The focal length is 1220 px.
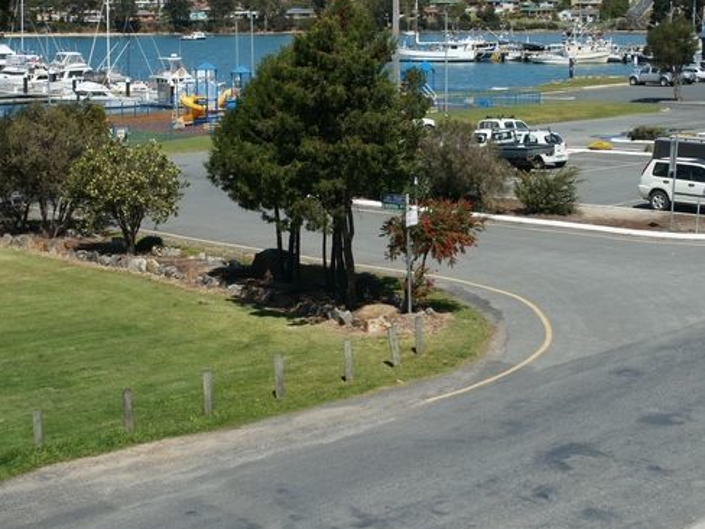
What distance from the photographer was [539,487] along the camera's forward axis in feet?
50.6

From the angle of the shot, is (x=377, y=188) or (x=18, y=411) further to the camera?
(x=377, y=188)

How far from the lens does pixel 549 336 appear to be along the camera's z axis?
23.7 metres

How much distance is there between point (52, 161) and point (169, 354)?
14353mm

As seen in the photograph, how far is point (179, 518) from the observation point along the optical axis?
14.7 meters

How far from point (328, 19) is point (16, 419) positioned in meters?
10.4

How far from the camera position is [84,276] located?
31702mm

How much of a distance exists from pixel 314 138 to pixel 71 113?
1520 cm

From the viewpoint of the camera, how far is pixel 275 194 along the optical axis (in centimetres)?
2516

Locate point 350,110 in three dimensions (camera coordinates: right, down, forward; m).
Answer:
(-0.05, -3.10, 24.65)

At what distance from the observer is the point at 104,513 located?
1494 centimetres

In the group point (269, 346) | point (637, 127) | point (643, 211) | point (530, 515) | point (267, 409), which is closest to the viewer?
point (530, 515)

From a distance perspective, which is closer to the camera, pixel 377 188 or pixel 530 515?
pixel 530 515

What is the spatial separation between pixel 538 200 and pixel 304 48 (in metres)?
15.3

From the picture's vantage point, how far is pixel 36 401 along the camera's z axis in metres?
20.4

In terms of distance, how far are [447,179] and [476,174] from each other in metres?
0.95

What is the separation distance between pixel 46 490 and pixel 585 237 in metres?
21.8

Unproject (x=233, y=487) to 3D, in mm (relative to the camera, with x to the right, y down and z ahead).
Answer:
(-1534, 2867, 15754)

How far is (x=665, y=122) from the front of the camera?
222 ft

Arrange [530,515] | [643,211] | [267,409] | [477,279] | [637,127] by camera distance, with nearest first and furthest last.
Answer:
[530,515] → [267,409] → [477,279] → [643,211] → [637,127]

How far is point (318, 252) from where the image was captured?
110 ft

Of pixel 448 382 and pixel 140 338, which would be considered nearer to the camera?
pixel 448 382

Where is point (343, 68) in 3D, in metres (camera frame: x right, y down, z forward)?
(-0.19, -3.90, 24.30)
